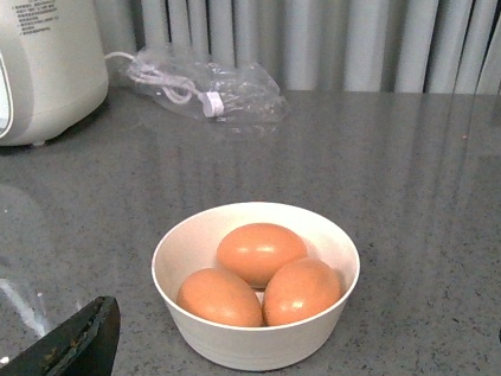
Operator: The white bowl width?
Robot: ~11.3cm
